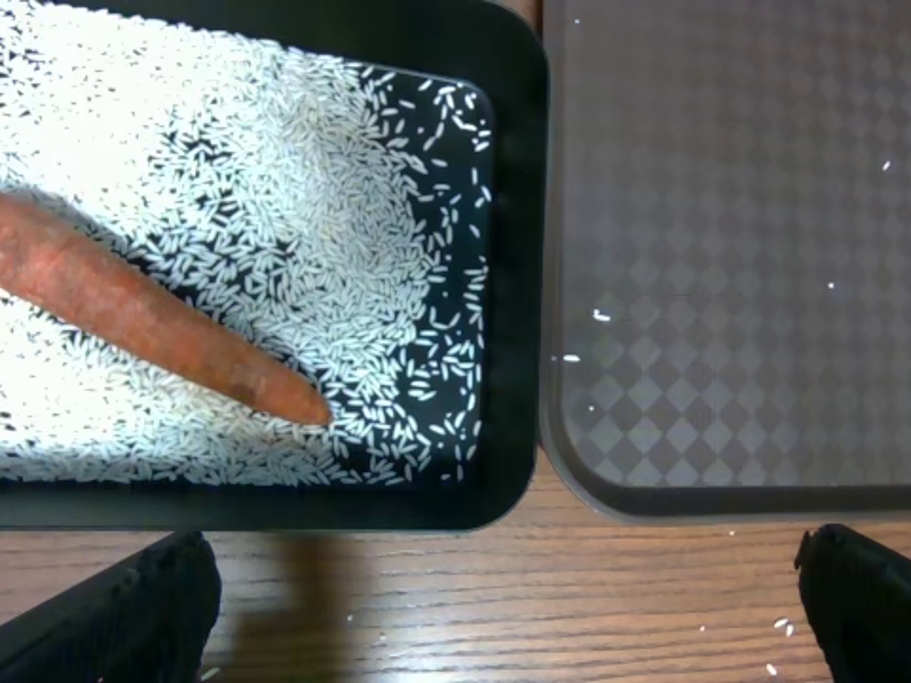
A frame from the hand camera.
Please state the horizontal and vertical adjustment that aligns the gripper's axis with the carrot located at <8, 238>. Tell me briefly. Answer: You'd go 146 mm left and 20 mm up.
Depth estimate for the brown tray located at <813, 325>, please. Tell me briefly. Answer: Maybe 291 mm.
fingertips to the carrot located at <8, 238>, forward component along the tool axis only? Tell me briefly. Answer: About 105 mm, forward only.
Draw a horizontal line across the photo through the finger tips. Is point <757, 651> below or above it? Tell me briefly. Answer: Point <757, 651> appears below the finger tips in the photo.
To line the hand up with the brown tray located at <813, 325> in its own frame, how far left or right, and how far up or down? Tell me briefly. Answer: Move the gripper 147 mm right and 48 mm down.
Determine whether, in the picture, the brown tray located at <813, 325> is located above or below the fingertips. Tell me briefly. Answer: In the picture, the brown tray located at <813, 325> is above the fingertips.
